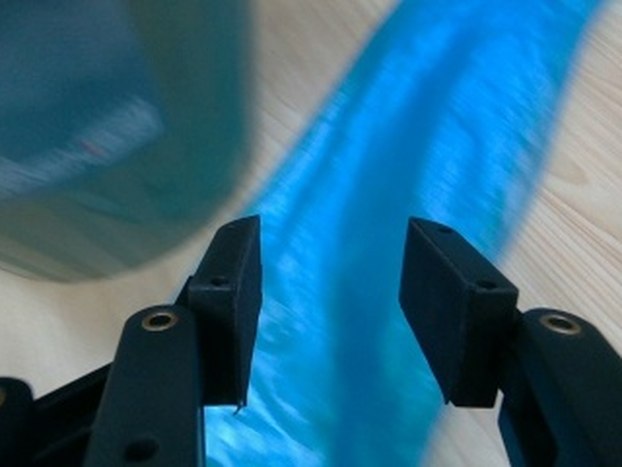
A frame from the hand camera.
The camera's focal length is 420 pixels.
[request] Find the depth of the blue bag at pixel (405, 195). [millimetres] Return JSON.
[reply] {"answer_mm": 197}
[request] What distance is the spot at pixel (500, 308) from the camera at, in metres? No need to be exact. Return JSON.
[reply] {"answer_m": 0.07}
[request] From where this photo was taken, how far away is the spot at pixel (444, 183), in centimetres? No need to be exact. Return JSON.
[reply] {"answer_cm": 20}
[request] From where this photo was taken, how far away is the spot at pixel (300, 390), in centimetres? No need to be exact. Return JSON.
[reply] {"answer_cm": 16}
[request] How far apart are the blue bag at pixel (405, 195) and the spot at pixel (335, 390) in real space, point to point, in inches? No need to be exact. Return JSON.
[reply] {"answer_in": 4}
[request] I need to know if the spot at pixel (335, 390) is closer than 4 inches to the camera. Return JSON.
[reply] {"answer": false}
